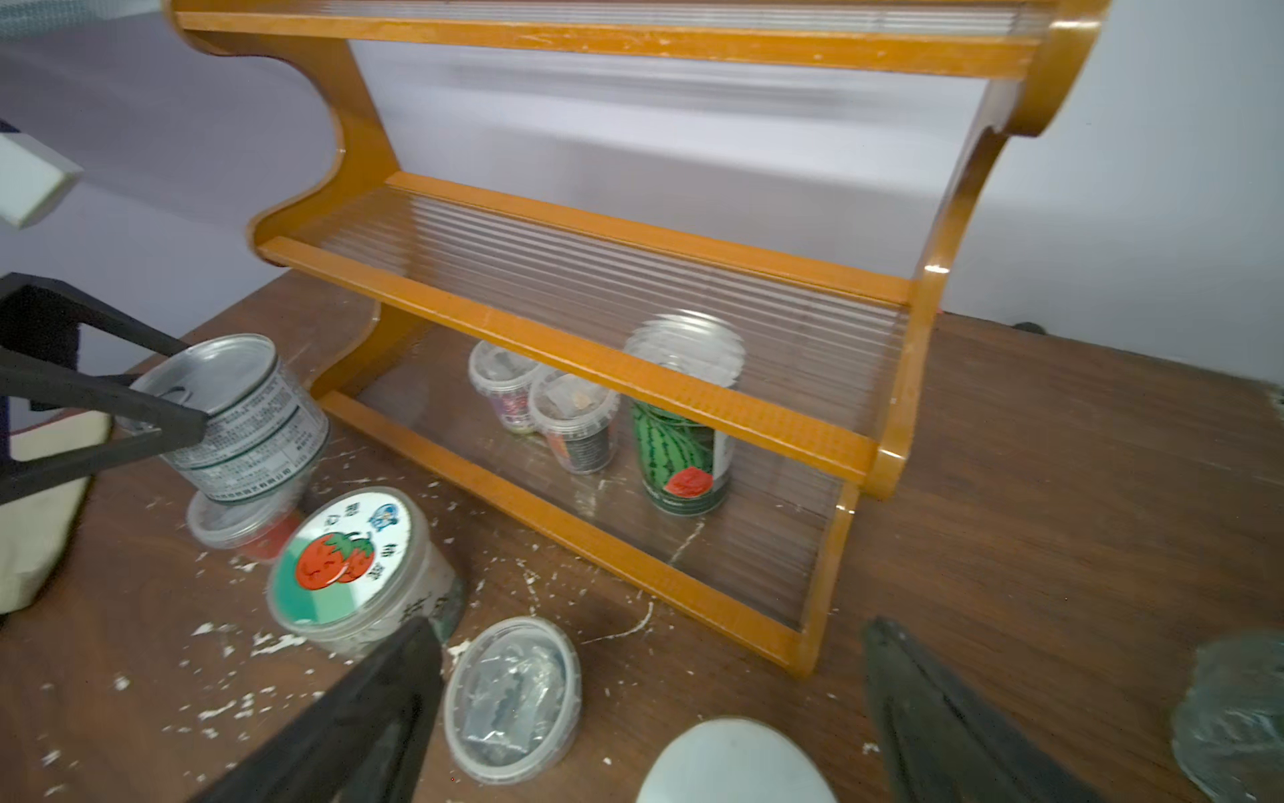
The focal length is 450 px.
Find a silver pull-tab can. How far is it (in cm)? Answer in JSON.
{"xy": [235, 417], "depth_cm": 23.3}
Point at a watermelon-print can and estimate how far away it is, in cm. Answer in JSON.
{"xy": [685, 445], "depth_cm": 28.1}
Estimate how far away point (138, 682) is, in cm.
30.6
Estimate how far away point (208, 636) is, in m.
0.322
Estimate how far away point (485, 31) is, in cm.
19.5
